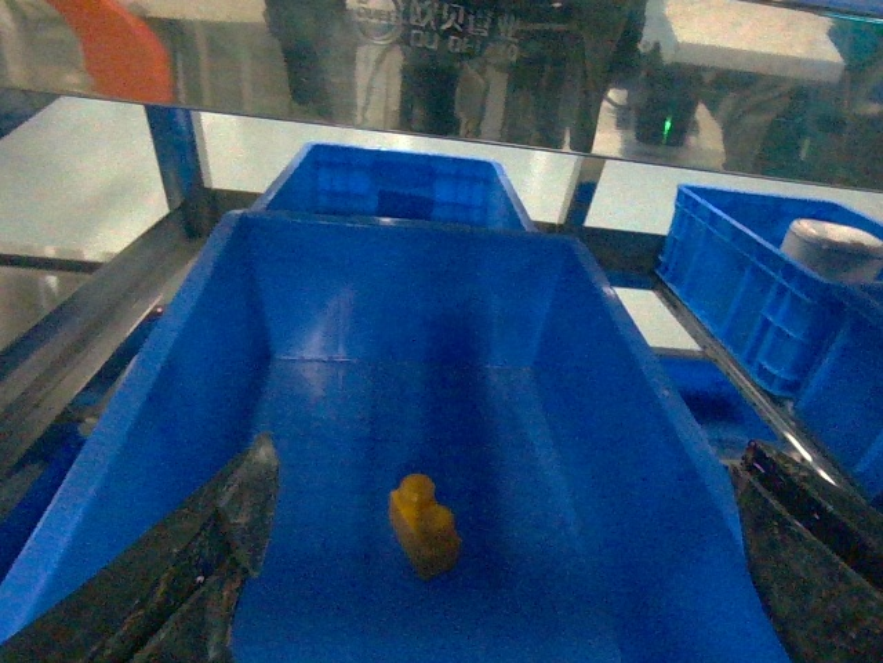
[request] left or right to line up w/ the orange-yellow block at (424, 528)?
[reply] left
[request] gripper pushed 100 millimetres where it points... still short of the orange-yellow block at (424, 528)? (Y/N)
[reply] Y.
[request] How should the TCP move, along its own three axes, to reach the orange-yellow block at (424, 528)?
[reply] Left 31 millimetres, down 263 millimetres and forward 221 millimetres.
